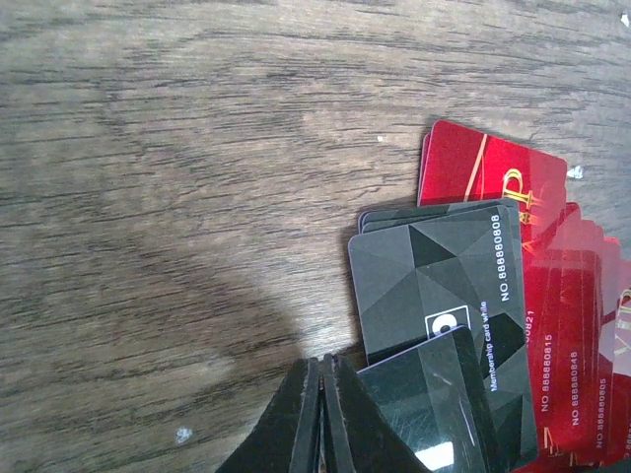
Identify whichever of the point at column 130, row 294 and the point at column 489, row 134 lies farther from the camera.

The point at column 489, row 134.

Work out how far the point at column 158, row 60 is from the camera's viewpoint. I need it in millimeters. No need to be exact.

85 mm.

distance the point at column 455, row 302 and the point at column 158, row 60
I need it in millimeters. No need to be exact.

100 mm.

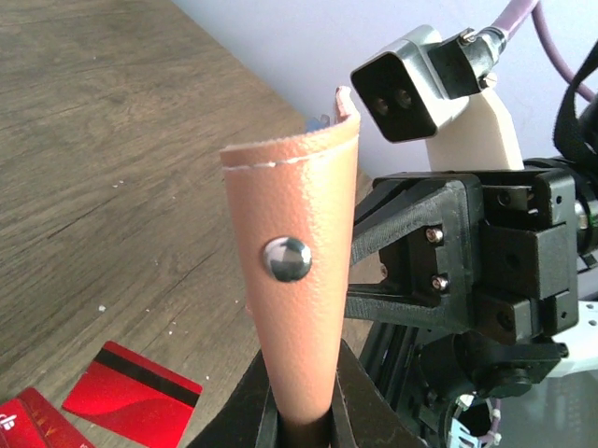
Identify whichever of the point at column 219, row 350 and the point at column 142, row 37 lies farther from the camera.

The point at column 142, row 37.

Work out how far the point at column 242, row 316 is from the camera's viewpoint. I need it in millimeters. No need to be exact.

356 mm.

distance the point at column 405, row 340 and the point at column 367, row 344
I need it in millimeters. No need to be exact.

51 mm.

